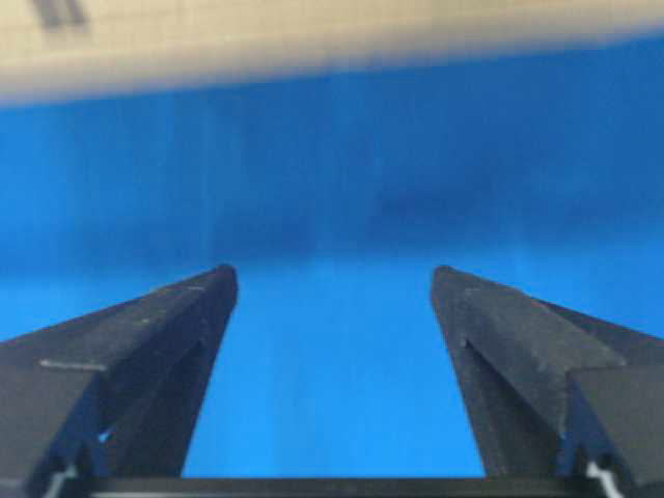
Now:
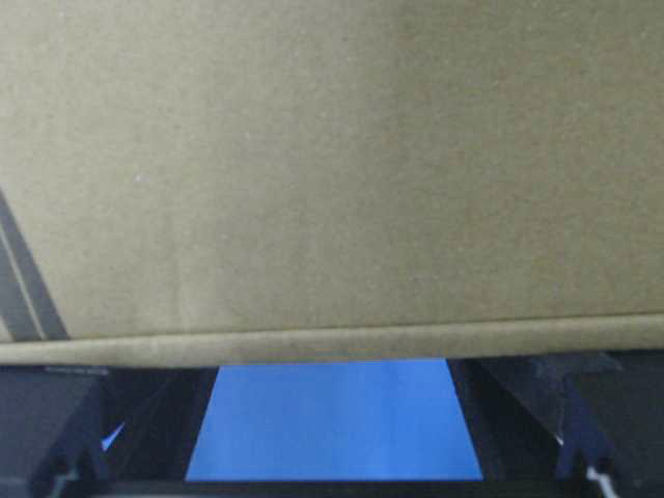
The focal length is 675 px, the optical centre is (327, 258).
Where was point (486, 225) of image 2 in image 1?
out of view
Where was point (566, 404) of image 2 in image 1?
on the gripper
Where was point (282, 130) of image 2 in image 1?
out of view
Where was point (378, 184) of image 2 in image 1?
out of view
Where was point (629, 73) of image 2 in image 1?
out of view
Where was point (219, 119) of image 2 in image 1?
out of view
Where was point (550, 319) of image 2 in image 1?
out of view
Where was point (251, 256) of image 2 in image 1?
out of view
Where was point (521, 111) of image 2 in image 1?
out of view
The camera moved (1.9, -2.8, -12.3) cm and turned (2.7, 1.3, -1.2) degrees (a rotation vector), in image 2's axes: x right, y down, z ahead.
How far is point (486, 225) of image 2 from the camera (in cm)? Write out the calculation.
Match in image 1: out of view, so can't triangulate
Depth ≈ 8.9 cm
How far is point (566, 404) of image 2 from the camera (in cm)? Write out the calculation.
Match in image 1: it moves with the camera, so can't triangulate
Depth ≈ 9.1 cm
